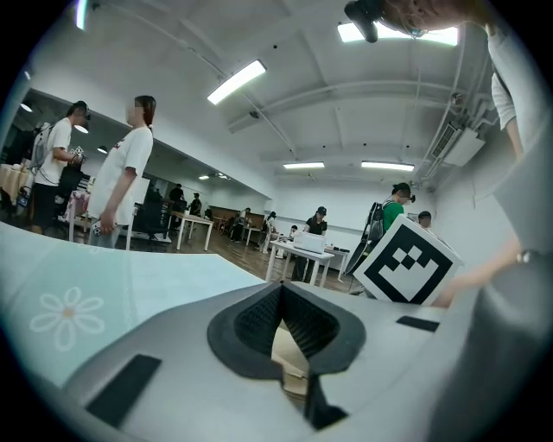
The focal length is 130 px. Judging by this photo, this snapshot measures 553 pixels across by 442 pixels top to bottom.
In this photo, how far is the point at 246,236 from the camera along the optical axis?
5.518 meters

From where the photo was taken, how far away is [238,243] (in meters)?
4.759

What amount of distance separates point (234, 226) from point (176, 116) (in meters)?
3.912

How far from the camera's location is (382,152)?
2415mm

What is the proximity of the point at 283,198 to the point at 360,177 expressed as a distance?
2786 millimetres

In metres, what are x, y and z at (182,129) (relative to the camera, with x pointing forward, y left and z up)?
(2.204, 2.162, 2.053)

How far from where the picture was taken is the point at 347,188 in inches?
151.66

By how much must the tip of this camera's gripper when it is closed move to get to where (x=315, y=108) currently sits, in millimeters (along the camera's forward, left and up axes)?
(1970, -737, 2274)

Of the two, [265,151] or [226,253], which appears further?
[265,151]

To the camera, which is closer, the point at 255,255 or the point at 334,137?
the point at 334,137

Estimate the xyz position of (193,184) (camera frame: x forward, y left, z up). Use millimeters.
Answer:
(4636, 3400, 1423)

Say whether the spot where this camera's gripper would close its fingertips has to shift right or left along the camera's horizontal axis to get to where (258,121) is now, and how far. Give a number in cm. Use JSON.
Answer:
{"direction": "left", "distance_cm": 46.8}

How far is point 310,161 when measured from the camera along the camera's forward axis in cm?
351.4

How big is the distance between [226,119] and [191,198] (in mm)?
3315

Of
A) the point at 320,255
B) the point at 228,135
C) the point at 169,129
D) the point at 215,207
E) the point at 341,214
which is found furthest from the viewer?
the point at 215,207

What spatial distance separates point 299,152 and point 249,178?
180.4 centimetres

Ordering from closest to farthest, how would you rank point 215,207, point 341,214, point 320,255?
point 320,255
point 341,214
point 215,207

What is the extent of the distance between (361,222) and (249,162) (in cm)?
400.3

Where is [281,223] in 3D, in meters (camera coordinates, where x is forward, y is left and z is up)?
(4.957, -0.111, -0.141)

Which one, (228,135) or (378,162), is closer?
(378,162)

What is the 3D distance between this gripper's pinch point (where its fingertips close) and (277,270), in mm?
2847

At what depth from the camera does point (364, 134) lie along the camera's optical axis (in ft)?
7.453

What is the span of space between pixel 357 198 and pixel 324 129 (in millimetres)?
2296

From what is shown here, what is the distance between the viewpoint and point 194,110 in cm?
224.2

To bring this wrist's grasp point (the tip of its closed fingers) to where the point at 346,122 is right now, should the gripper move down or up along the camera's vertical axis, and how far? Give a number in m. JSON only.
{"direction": "up", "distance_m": 2.092}

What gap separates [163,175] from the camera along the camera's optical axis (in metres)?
3.611

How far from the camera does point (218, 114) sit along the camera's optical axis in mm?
2699
